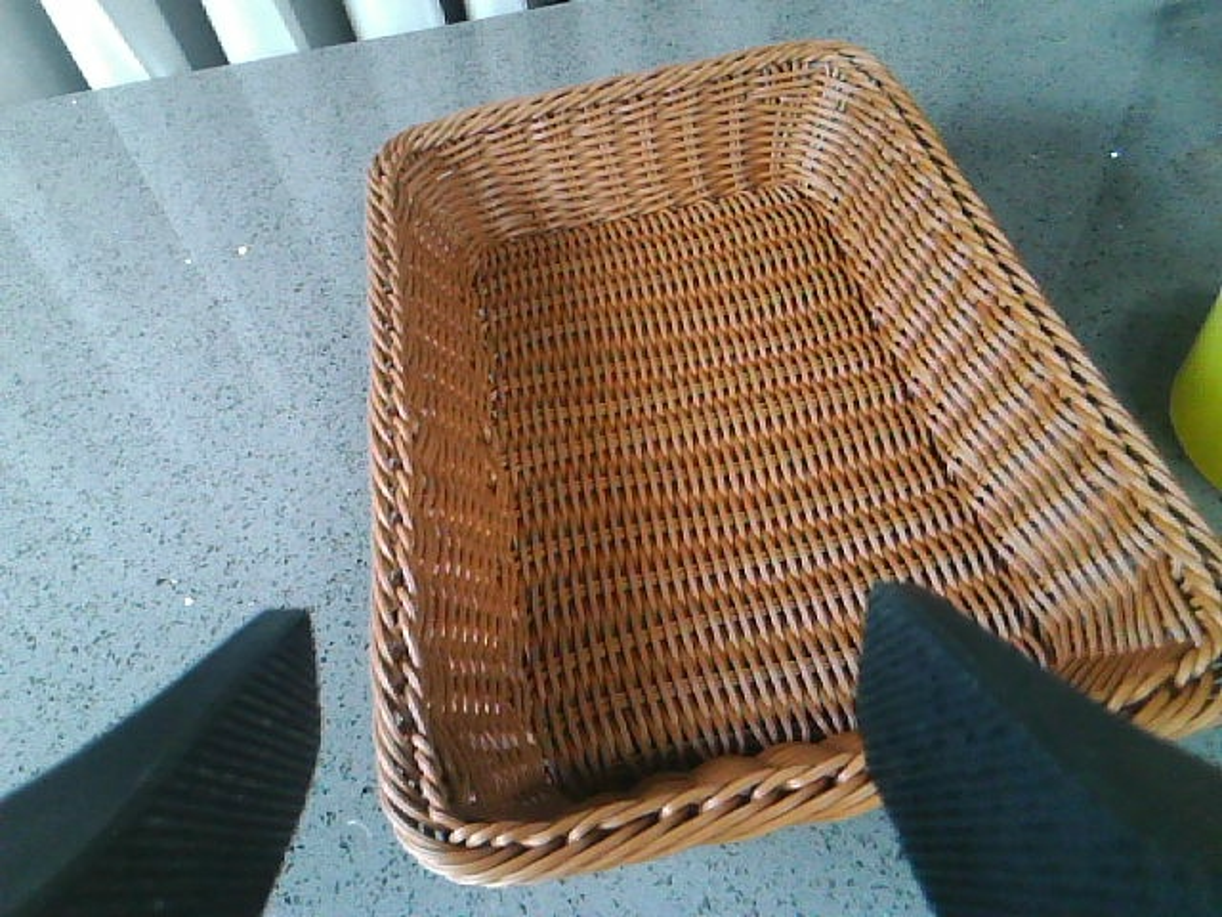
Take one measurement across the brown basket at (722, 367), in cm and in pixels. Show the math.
Physical size ≈ 23.6 cm
Edges: (374, 524), (1095, 368)
Size in the image = √((1095 − 374)² + (524 − 368)²) = 738 px
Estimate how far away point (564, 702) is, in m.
0.31
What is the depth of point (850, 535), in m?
0.34
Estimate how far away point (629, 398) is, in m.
0.39
